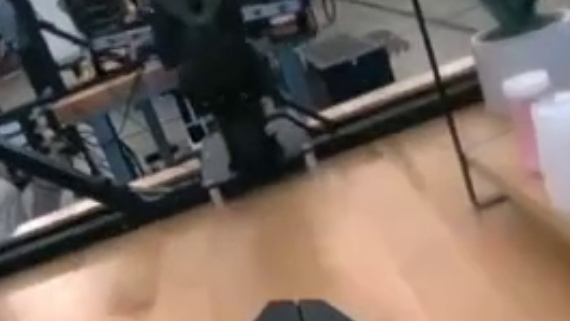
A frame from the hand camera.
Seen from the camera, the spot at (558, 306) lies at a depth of 39.3 centimeters.
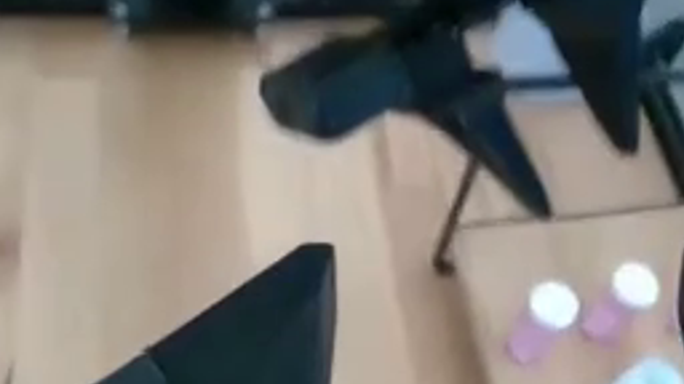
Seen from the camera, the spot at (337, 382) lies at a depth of 55.2 centimeters.
